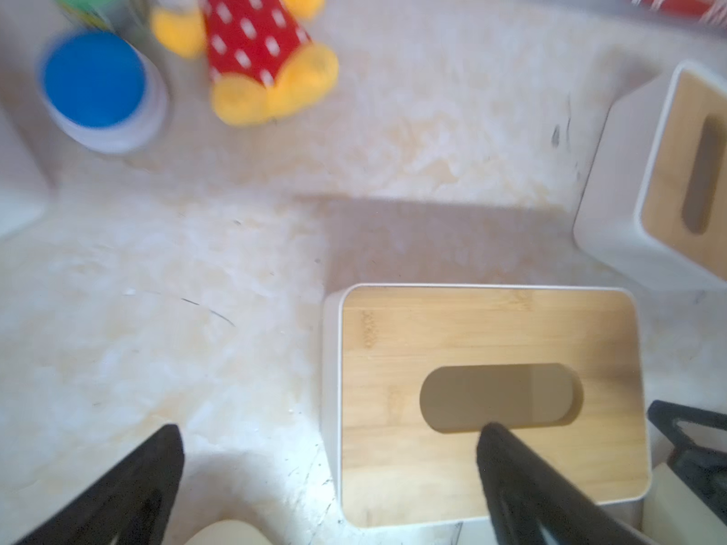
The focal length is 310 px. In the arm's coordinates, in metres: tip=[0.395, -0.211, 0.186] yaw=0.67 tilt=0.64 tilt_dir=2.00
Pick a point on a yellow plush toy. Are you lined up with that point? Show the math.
Yellow plush toy: pixel (274, 72)
Spot straight below the gripper: (293, 363)
Gap right in the image ≈ -0.022 m
Gap up in the image ≈ 0.207 m
Image right, in the arm's axes = (cos(yaw), sin(yaw)) = (cos(0.67), sin(0.67)) = (0.784, 0.621)
Image up, in the arm's axes = (-sin(yaw), cos(yaw)) = (-0.621, 0.784)
Move = gap right × image right + gap up × image up = -0.022 × (0.784, 0.621) + 0.207 × (-0.621, 0.784) = (-0.146, 0.149) m
Target = tip + move = (0.395, -0.211) + (-0.146, 0.149) = (0.249, -0.062) m
Length of the move = √((-0.146)² + 0.149²) = 0.209 m
Lined up (within 0.02 m)? 0.209 ≥ 0.02, so no
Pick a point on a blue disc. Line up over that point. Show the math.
Blue disc: pixel (92, 72)
Spot straight below the gripper: (293, 363)
Gap right in the image ≈ -0.158 m
Gap up in the image ≈ 0.209 m
Image right, in the arm's axes = (cos(yaw), sin(yaw)) = (cos(0.67), sin(0.67)) = (0.784, 0.621)
Image up, in the arm's axes = (-sin(yaw), cos(yaw)) = (-0.621, 0.784)
Move = gap right × image right + gap up × image up = -0.158 × (0.784, 0.621) + 0.209 × (-0.621, 0.784) = (-0.254, 0.066) m
Target = tip + move = (0.395, -0.211) + (-0.254, 0.066) = (0.141, -0.145) m
Length of the move = √((-0.254)² + 0.066²) = 0.262 m
Lined up already (within 0.02 m)? 0.262 ≥ 0.02, so no
